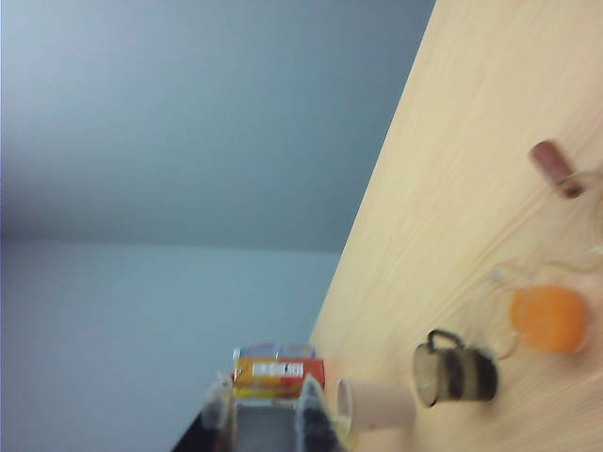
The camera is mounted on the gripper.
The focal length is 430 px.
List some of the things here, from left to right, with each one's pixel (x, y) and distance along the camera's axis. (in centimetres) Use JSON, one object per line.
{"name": "white cup", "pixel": [366, 405], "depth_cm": 55.1}
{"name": "black striped glass mug", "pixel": [460, 372], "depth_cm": 39.9}
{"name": "clear plastic container", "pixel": [548, 309], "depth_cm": 29.8}
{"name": "clear plastic container", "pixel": [572, 229], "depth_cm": 32.1}

